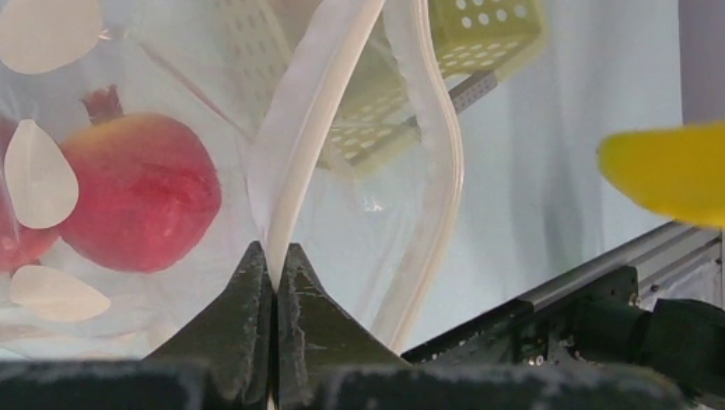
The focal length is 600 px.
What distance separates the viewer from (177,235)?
0.869 feet

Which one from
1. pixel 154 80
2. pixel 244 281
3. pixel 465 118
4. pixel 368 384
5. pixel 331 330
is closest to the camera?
pixel 368 384

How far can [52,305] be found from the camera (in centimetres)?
26.3

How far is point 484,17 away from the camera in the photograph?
43.9cm

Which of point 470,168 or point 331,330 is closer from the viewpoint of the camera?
point 331,330

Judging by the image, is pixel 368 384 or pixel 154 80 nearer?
pixel 368 384

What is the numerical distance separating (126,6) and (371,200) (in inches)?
8.71

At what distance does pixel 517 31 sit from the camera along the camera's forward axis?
43.2cm

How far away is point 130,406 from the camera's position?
0.104 ft

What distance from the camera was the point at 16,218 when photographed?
240mm

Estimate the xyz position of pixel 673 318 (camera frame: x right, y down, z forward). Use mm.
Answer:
(262, 96, 553)

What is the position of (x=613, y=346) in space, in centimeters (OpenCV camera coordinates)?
(22.8, 12.9, 59.3)

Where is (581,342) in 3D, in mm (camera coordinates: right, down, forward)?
(209, 132, 622)

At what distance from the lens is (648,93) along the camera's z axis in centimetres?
69.6

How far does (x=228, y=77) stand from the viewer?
1.167ft

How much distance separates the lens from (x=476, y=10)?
1.445ft

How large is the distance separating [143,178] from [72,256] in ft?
0.154

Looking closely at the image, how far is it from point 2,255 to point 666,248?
0.721 meters

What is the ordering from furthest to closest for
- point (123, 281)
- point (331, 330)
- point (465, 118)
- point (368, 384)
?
point (465, 118)
point (123, 281)
point (331, 330)
point (368, 384)

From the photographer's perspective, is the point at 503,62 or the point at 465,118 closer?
the point at 503,62

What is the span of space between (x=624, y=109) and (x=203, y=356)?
0.671 metres

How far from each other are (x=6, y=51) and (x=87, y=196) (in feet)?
0.343

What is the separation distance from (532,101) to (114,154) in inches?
16.43
